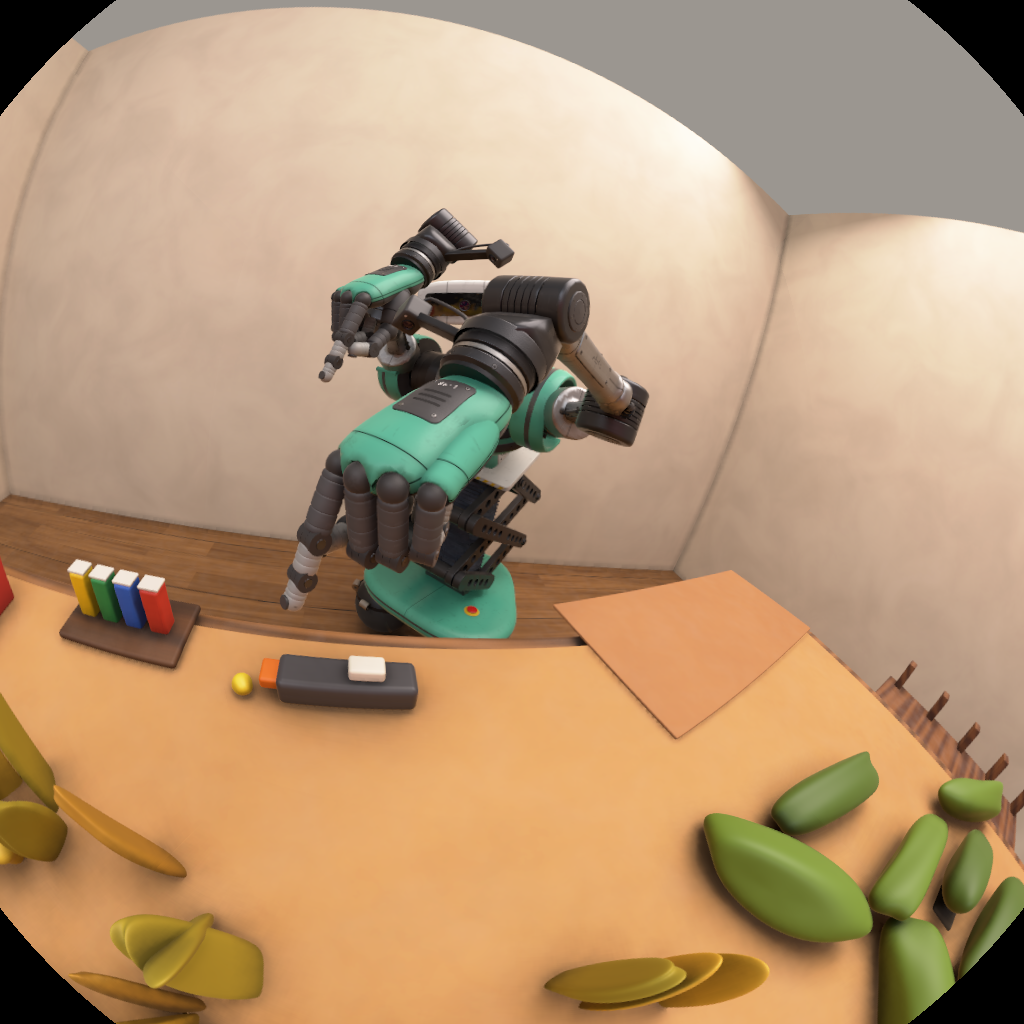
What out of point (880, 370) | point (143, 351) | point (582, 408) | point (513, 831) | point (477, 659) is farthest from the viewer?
point (880, 370)

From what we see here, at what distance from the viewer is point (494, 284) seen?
0.253m

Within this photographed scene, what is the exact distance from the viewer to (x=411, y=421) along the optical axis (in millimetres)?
196

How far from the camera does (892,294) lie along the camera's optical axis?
3.417ft

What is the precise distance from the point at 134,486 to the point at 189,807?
195.8cm

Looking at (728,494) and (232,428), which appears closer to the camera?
(232,428)

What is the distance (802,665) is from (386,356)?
1.062 meters

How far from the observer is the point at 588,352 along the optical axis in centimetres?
32.7

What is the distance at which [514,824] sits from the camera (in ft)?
0.670

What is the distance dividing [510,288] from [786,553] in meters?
2.089

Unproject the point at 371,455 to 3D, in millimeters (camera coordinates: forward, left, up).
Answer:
(182, 69, 28)

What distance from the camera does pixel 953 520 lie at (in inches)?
33.66

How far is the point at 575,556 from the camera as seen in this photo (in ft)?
7.092

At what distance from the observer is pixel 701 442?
2.082m

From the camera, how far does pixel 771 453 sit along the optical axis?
184.4cm

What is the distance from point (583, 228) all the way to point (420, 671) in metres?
1.784

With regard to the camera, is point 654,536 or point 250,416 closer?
point 250,416

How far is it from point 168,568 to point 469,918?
169.5cm

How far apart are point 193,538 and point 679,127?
3.142m

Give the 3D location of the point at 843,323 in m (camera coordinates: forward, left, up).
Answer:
(1.354, -1.744, 0.991)

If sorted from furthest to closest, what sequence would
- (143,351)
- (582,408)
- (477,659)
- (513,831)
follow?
(143,351)
(582,408)
(477,659)
(513,831)

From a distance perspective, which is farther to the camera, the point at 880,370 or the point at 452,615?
the point at 880,370

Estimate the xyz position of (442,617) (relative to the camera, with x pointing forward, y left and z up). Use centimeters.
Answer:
(109.5, 20.2, -30.7)
